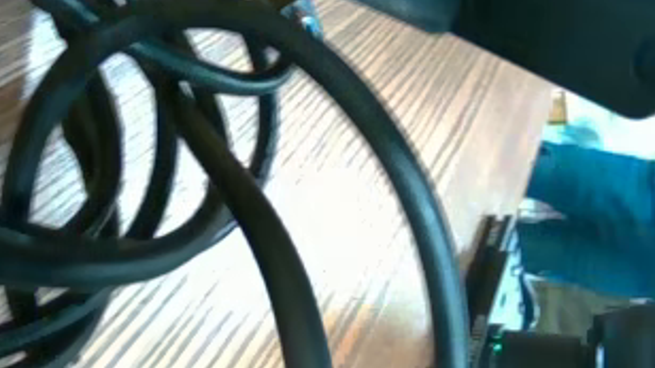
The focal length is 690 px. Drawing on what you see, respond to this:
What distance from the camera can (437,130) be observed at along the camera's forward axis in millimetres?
459

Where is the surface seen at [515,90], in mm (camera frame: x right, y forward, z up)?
(179, 662, 89)

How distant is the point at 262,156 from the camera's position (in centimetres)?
25.1

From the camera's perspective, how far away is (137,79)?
0.212 meters

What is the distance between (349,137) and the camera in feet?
1.121

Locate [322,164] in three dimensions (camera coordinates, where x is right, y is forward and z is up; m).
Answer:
(-0.002, 0.317, 0.008)

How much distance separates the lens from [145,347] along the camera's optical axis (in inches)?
8.40

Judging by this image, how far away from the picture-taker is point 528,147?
0.700m

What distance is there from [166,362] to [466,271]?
328 millimetres

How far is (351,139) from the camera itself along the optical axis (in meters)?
0.344

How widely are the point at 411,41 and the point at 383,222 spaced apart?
118mm

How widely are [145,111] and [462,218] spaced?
1.076ft

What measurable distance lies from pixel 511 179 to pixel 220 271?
0.439 meters

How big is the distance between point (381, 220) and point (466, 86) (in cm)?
19.1

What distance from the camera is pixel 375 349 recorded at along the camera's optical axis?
36.2 cm

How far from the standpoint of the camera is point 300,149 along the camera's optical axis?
0.989ft

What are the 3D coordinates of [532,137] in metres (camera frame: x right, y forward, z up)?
(0.214, 0.722, 0.048)
